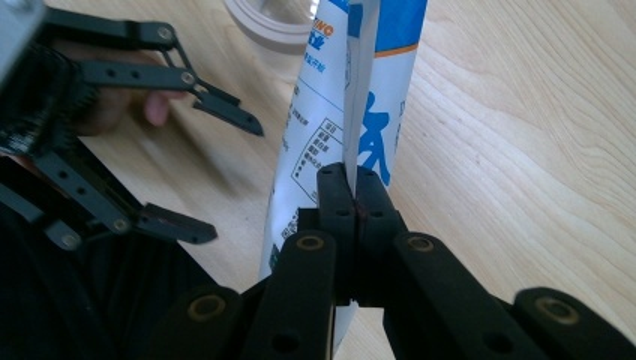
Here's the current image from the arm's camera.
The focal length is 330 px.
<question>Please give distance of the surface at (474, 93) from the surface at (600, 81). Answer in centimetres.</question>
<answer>About 9.9 centimetres</answer>
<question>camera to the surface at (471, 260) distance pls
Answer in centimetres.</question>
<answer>About 25.8 centimetres</answer>
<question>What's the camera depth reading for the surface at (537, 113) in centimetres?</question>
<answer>About 25.0 centimetres</answer>
